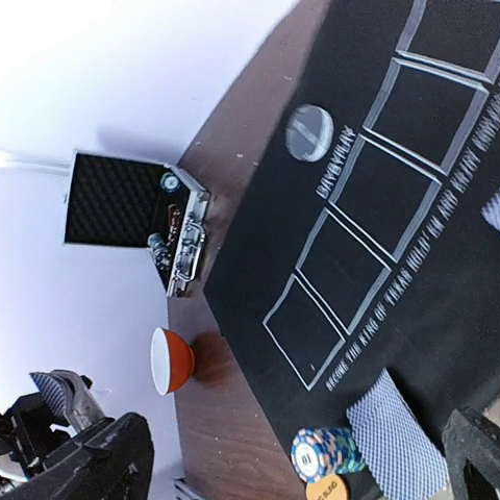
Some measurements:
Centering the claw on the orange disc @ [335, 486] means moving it 3.6 centimeters right and 21.4 centimeters down.
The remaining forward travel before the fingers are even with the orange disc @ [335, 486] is 9.6 centimeters.
